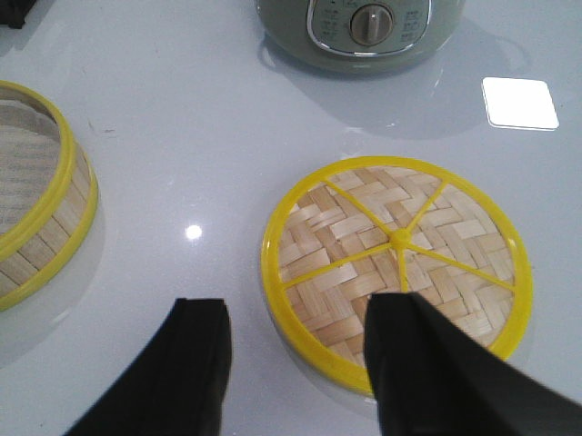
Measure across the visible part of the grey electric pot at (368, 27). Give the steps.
Real size ≈ 19.6 cm
Edge pixels: (272, 36), (449, 36)
Size in pixels = 449 − 272 = 177 px
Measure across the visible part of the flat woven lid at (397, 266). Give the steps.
Real size ≈ 22.2 cm
Edge pixels: (266, 299), (520, 237)
Size in pixels = √((520 − 266)² + (299 − 237)²) = 261 px
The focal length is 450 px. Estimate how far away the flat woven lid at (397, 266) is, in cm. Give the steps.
Distance = focal length × real size ÷ size in pixels = 450 × 22.2 ÷ 261 = 38.3 cm
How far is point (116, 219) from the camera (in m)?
0.412
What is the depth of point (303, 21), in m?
0.458
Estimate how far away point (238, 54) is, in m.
0.542
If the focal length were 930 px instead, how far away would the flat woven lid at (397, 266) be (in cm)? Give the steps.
Distance = focal length × real size ÷ size in pixels = 930 × 22.2 ÷ 261 = 79.1 cm
